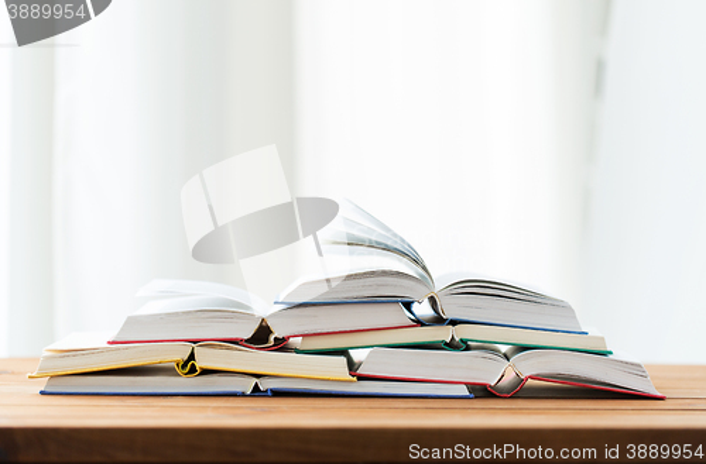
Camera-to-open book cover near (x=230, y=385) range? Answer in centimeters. 49.1 cm
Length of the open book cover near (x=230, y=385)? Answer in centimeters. 28.2 cm
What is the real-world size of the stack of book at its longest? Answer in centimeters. 39.7 cm
